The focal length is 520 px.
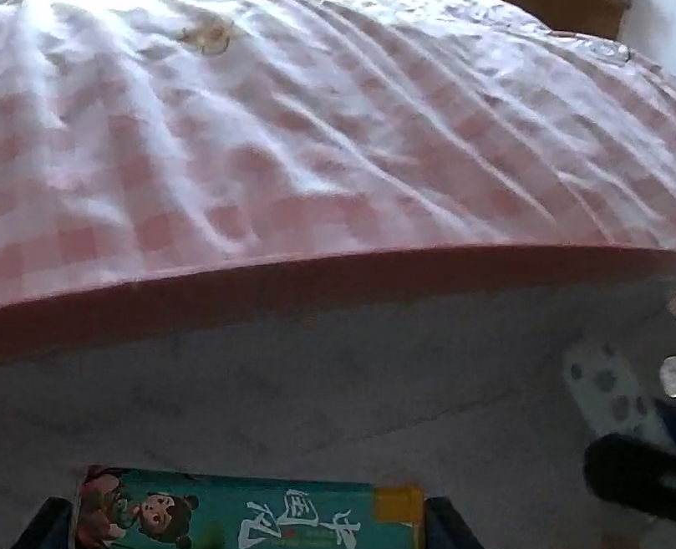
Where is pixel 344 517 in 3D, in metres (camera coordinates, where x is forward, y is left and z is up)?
(0.102, -0.003, -0.052)

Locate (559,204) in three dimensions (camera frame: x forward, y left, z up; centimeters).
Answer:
(31.3, -14.5, 5.0)

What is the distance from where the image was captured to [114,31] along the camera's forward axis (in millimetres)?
325

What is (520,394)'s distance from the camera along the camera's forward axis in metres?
0.199

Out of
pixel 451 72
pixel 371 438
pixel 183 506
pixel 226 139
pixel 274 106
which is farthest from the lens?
pixel 451 72

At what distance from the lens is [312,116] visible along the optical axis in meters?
0.300

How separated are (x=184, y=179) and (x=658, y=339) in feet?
0.752

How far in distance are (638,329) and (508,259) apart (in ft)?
0.394

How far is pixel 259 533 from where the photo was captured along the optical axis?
0.097m

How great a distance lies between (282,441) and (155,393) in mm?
57

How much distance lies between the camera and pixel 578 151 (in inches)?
14.20

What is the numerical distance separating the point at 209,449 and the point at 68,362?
2.51 inches

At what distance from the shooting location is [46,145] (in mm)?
229

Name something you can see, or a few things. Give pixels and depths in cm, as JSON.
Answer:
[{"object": "teal tube", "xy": [251, 531], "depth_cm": 9.6}, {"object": "pink checked bed", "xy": [167, 141], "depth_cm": 25.2}]

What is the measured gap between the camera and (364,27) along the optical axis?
426mm

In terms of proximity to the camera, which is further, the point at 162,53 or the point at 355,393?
the point at 162,53

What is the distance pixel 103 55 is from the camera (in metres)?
0.290

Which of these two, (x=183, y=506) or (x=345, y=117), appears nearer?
(x=183, y=506)
